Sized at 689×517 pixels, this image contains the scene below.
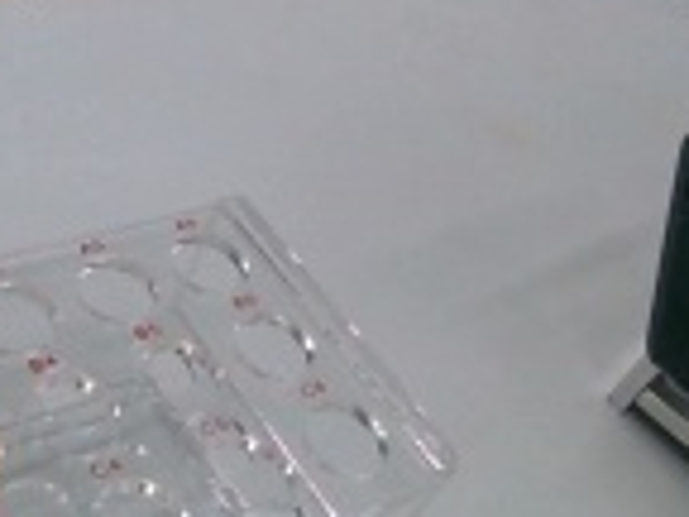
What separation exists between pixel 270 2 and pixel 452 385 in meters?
0.210

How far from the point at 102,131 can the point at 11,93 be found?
3.5 centimetres

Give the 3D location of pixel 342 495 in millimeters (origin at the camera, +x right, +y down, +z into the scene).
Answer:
(-1, 44, 200)

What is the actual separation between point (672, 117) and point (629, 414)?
211mm

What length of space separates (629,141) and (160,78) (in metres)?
0.220

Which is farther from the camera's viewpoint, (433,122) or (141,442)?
(433,122)

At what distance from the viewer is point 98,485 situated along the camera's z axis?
17.9cm

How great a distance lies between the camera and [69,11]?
39.9 centimetres

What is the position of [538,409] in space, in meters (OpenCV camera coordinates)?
(0.058, 0.046, 0.345)

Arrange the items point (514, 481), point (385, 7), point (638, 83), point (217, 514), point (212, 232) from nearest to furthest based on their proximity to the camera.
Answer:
1. point (217, 514)
2. point (212, 232)
3. point (514, 481)
4. point (385, 7)
5. point (638, 83)

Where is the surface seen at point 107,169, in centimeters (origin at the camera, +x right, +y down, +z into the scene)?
(-8.0, -3.0, 34.4)

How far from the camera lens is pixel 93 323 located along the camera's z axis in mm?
203

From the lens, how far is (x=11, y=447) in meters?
0.177

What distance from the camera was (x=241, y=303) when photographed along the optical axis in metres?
0.222

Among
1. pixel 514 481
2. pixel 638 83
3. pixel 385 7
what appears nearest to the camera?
pixel 514 481

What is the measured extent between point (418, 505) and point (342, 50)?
282 mm

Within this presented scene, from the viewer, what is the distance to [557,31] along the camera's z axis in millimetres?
548

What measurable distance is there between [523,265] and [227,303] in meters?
0.196

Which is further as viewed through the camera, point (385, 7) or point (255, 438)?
point (385, 7)

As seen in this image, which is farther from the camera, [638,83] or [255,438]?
[638,83]

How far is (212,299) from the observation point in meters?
0.220

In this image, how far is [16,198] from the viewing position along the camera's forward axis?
31.7 cm

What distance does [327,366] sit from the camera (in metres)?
0.219
